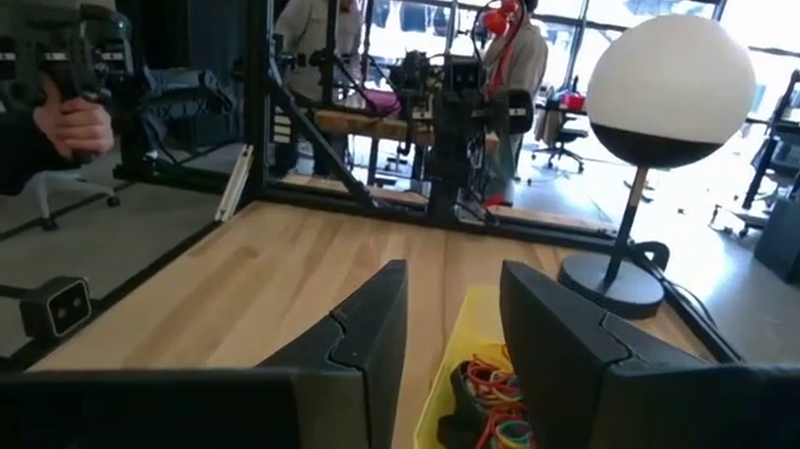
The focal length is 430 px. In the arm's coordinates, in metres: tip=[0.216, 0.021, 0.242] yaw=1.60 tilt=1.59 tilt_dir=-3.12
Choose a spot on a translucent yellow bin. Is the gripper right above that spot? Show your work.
Translucent yellow bin: pixel (478, 338)
Spot straight below the gripper: below the image
Offset right in the image ≈ 0.083 m
Offset up in the image ≈ 0.335 m
Image right, in the arm's axes = (cos(yaw), sin(yaw)) = (cos(1.60), sin(1.60)) = (-0.029, 1.000)
Image up, in the arm's axes = (-sin(yaw), cos(yaw)) = (-1.000, -0.029)
Move = offset right × image right + offset up × image up = 0.083 × (-0.029, 1.000) + 0.335 × (-1.000, -0.029) = (-0.337, 0.073) m
Goal = tip + move = (0.216, 0.021) + (-0.337, 0.073) = (-0.121, 0.094) m
Length of the move = √((-0.337)² + 0.073²) = 0.345 m
Lined up (within 0.02 m)? 0.345 ≥ 0.02, so no
